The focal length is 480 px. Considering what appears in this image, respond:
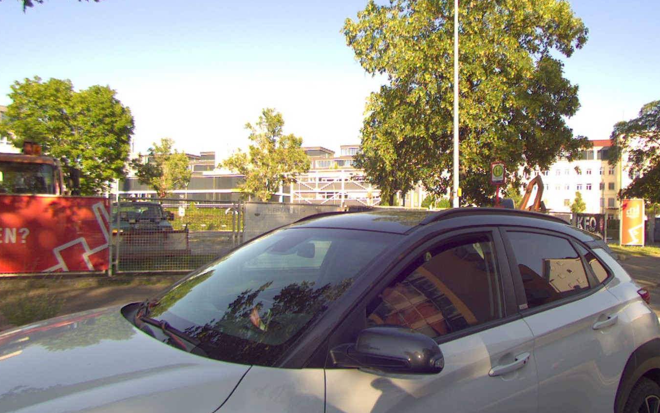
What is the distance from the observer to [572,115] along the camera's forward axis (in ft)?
49.5

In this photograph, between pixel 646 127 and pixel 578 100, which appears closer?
pixel 578 100

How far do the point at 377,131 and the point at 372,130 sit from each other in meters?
1.60

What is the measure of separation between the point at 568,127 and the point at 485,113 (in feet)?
11.4

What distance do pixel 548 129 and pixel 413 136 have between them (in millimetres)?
5080

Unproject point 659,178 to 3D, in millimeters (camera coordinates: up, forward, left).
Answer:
(2111, 37139, -25880)

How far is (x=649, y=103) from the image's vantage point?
38337 mm

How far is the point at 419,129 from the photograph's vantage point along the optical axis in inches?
633

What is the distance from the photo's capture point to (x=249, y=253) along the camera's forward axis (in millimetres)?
2434

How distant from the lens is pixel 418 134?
53.7 feet

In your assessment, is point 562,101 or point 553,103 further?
point 553,103

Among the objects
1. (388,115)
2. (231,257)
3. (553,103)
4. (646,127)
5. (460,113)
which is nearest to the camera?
(231,257)

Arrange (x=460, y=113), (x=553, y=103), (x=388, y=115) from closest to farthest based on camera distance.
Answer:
(x=460, y=113), (x=553, y=103), (x=388, y=115)

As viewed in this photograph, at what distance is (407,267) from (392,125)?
13.1m

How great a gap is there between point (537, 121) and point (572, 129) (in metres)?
1.68

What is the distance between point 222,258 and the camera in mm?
2607

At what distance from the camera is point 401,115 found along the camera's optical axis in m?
16.2

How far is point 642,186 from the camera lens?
1512 inches

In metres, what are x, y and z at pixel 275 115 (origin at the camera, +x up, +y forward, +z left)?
(5.74, 31.95, 3.50)

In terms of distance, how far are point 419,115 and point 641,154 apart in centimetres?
3123

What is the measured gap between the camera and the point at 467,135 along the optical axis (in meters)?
18.0

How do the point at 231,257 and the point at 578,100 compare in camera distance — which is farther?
the point at 578,100

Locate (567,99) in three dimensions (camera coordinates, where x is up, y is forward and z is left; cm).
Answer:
(326, 1511, -754)
